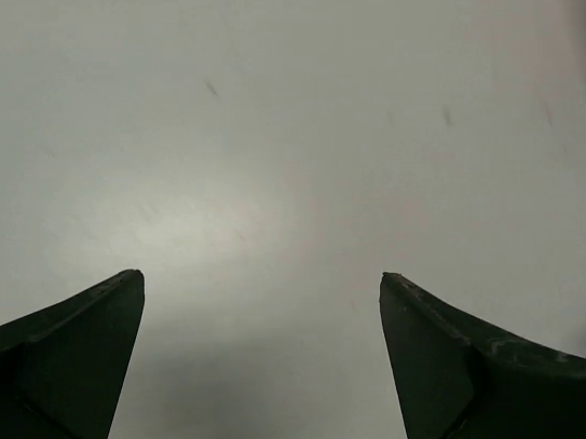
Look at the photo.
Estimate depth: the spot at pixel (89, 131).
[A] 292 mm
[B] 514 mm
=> [A] 292 mm
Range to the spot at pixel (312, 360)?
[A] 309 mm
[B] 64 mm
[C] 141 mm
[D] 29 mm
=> [A] 309 mm
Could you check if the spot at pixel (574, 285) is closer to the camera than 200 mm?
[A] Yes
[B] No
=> [B] No
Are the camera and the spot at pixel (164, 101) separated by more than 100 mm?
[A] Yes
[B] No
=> [A] Yes
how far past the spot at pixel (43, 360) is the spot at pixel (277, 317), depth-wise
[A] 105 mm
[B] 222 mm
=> [B] 222 mm
